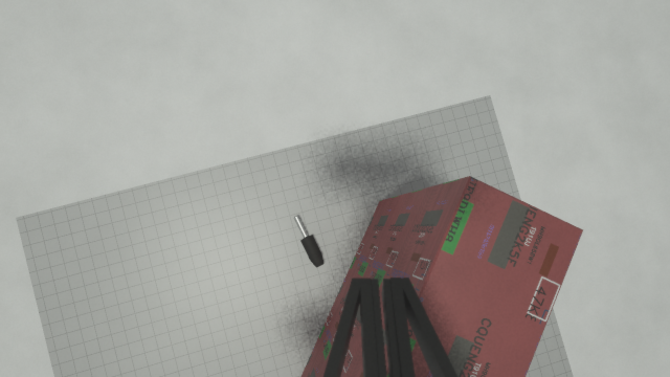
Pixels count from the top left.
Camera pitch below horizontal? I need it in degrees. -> 83
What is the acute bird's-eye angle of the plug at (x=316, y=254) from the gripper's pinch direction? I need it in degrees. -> 64
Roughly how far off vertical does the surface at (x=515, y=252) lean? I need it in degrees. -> 90
